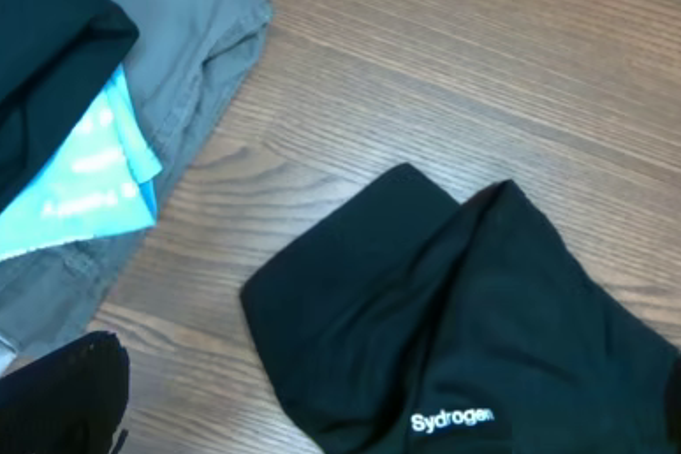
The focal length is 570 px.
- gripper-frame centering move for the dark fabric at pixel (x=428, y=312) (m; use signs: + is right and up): (+0.02, -0.19)
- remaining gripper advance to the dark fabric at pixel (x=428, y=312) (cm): 23
